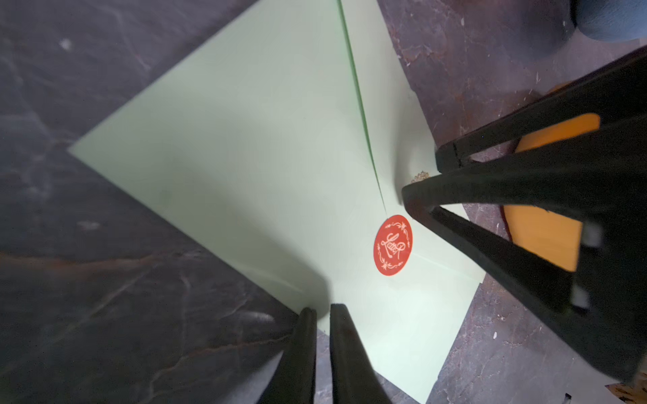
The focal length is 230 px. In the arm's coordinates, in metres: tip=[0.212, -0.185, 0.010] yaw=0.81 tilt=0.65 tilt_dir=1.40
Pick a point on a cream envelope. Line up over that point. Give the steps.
Cream envelope: at (237, 147)
Spot straight below the gripper: (321, 319)
Offset right in the image: about -0.031 m
Offset up in the image: about 0.067 m
Image right, in the arm's axes = (cos(yaw), sin(yaw)) = (cos(0.81), sin(0.81)) = (0.689, 0.724)
Image up, in the arm's axes = (-sin(yaw), cos(yaw)) = (-0.724, 0.689)
Move = offset right * image right + offset up * image up = -0.031 * (0.689, 0.724) + 0.067 * (-0.724, 0.689) = (-0.070, 0.024) m
Target = tip + move = (0.212, -0.185) + (-0.070, 0.024) = (0.142, -0.161) m
Length of the move = sqrt((-0.070)^2 + 0.024^2) = 0.074 m
Lined up before the move (within 0.02 m)? 0.074 >= 0.02, so no
